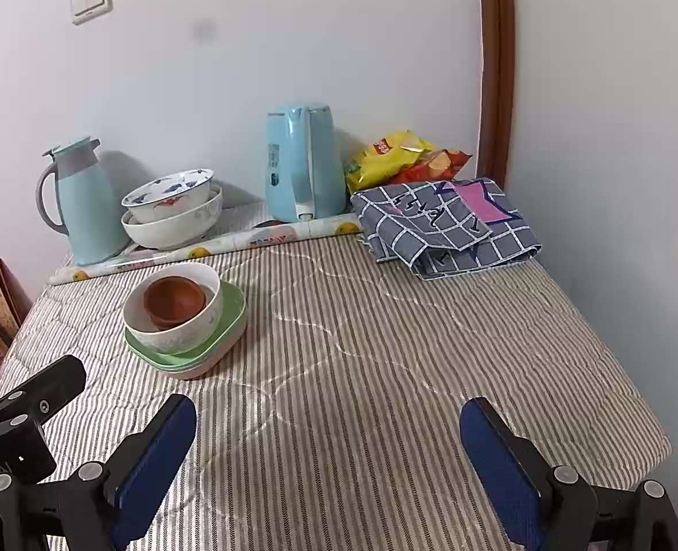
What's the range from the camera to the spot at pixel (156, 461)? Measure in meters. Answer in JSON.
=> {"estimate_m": 0.077}
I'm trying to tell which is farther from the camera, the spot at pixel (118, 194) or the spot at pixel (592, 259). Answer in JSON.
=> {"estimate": "spot at pixel (118, 194)"}
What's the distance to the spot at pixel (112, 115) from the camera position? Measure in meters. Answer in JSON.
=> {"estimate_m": 0.547}
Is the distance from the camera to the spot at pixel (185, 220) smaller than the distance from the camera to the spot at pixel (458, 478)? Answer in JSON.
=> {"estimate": false}
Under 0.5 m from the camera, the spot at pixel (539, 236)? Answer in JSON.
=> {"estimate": false}
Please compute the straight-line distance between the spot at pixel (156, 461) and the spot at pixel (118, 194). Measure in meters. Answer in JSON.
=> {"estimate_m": 0.736}
